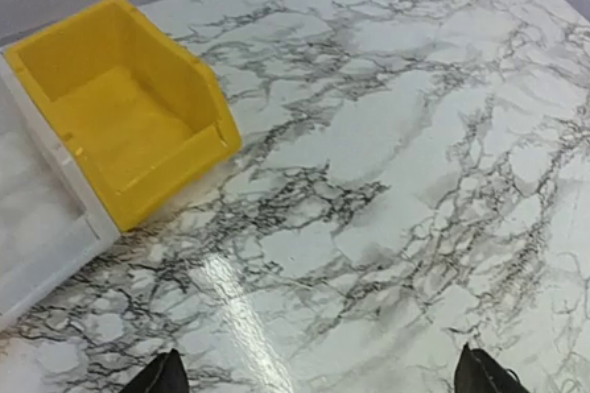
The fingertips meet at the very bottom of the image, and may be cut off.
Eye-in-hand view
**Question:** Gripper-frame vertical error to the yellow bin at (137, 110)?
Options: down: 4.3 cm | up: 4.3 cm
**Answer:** down: 4.3 cm

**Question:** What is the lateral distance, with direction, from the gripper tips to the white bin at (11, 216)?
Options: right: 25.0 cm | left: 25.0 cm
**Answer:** left: 25.0 cm

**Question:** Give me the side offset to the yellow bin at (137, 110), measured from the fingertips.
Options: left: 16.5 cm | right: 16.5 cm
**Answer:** left: 16.5 cm

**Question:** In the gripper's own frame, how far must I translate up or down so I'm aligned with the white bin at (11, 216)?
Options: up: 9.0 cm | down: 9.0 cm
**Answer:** down: 9.0 cm

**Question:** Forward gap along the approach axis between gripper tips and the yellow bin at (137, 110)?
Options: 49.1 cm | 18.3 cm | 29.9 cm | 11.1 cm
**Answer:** 29.9 cm

